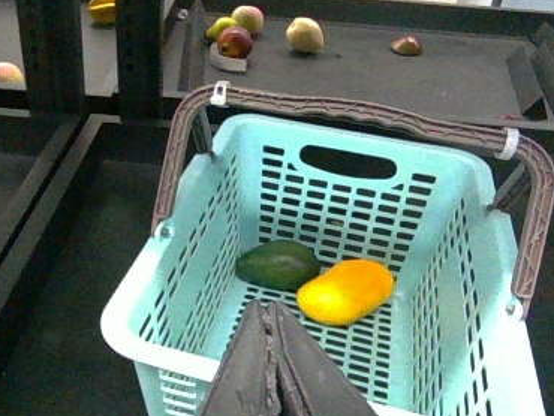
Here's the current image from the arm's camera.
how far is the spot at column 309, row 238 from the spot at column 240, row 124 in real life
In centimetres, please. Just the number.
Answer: 17.3
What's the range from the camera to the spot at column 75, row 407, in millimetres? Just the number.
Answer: 576
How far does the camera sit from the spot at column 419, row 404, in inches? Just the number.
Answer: 22.9
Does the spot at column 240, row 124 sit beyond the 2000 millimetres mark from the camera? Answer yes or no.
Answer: No
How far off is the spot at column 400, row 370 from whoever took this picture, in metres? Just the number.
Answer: 0.656
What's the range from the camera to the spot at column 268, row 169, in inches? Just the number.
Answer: 28.4
